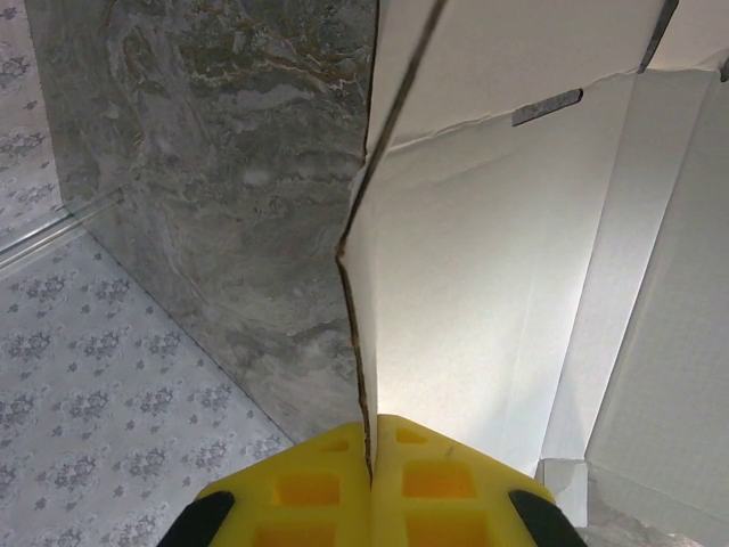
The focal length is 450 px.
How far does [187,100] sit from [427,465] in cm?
32.9

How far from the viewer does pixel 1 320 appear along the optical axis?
0.611 metres

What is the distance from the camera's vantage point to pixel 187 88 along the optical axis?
0.315 meters

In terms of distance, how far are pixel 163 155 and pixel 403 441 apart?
39.0 cm

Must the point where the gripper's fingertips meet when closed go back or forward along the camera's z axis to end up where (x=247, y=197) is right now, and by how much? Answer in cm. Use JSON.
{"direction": "forward", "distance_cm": 26.2}

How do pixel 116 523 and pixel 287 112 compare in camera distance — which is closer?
pixel 287 112

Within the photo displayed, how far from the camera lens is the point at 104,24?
32.7cm

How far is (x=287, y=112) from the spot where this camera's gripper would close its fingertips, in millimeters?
228

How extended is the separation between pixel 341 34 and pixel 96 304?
0.629 metres

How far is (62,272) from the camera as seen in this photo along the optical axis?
66.7 centimetres

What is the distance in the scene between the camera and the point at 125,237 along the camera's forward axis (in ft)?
1.938

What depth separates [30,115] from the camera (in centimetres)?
47.8

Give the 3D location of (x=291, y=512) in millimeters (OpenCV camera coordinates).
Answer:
(-10, 32, 60)

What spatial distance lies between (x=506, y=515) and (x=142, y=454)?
70.6cm

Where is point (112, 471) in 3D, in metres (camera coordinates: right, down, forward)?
(-0.351, 0.273, 0.610)

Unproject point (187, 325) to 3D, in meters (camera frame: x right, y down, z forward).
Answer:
(-0.266, 0.076, 0.661)

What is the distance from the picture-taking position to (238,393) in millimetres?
727

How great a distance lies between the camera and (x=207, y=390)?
70.6 cm

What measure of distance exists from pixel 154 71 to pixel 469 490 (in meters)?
0.360

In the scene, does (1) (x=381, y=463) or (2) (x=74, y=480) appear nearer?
(1) (x=381, y=463)

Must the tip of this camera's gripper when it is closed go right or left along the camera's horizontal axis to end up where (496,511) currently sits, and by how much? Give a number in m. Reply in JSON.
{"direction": "right", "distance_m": 0.016}

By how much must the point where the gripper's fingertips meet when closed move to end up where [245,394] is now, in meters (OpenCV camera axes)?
(-0.200, 0.164, 0.638)

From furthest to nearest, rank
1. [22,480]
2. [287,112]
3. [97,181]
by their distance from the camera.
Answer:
[22,480] → [97,181] → [287,112]

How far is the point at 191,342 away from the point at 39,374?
0.205 metres

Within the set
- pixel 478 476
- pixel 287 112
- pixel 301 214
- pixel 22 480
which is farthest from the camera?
pixel 22 480

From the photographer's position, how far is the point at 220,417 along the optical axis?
2.297 feet

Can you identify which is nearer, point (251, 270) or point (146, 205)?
point (251, 270)
